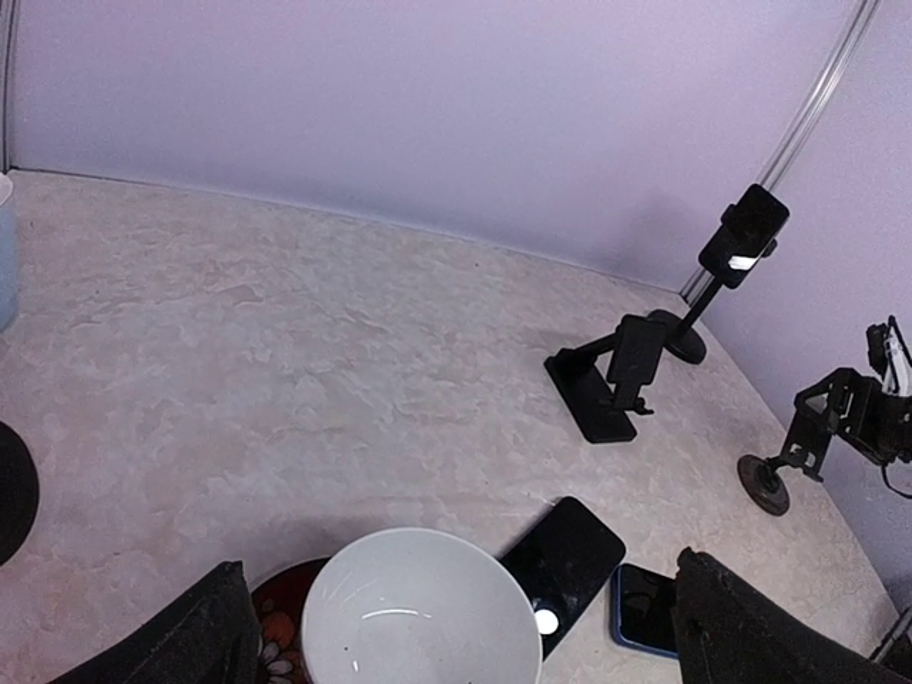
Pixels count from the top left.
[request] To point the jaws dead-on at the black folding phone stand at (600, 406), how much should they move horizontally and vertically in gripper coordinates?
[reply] 15.0 cm to the right, 19.7 cm down.
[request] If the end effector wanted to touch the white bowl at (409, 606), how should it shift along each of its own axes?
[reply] 2.7 cm to the left, 15.1 cm down, 9.8 cm forward.
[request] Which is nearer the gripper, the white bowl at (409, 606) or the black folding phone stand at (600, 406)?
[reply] The white bowl.
